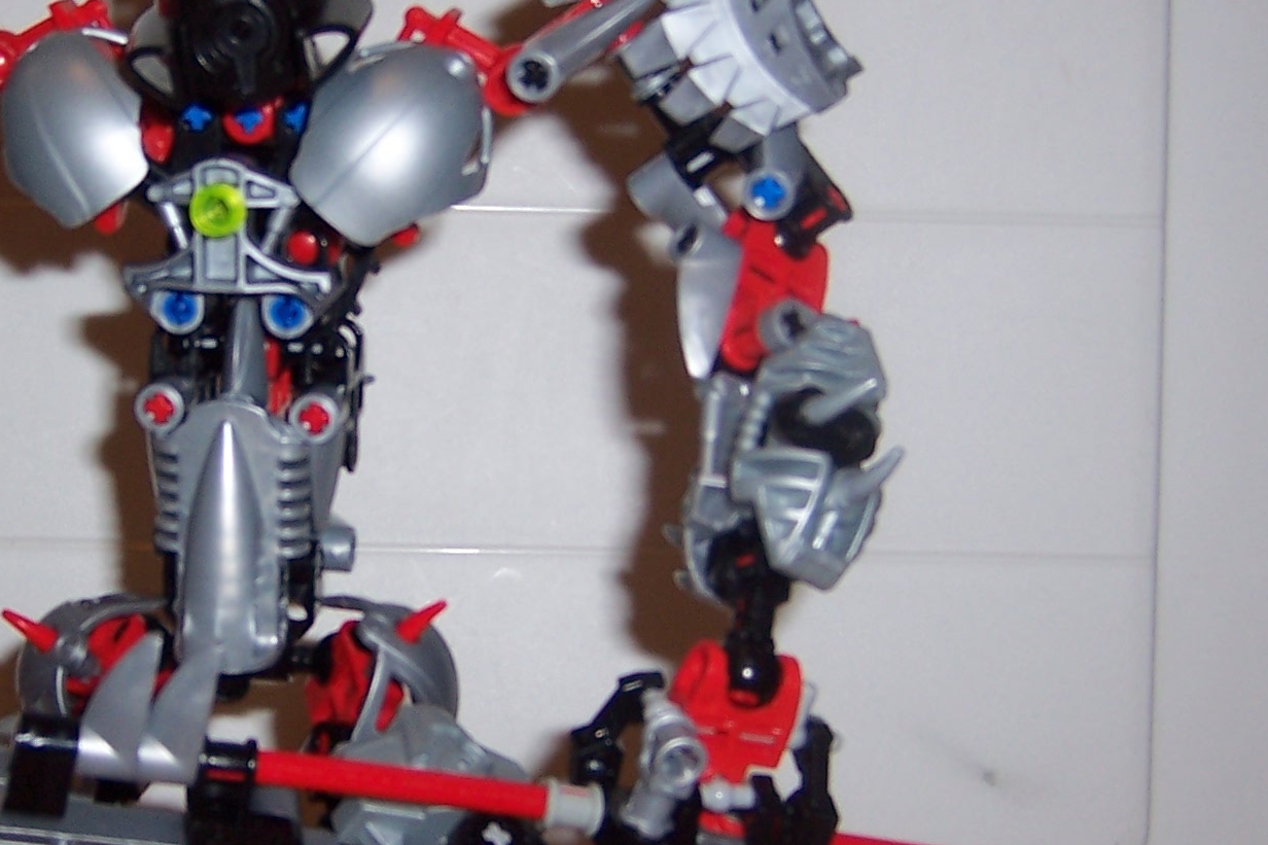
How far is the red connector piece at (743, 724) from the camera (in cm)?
33.2
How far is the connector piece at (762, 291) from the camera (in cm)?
34.2
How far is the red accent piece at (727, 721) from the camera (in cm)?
33.2
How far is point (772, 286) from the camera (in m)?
0.34
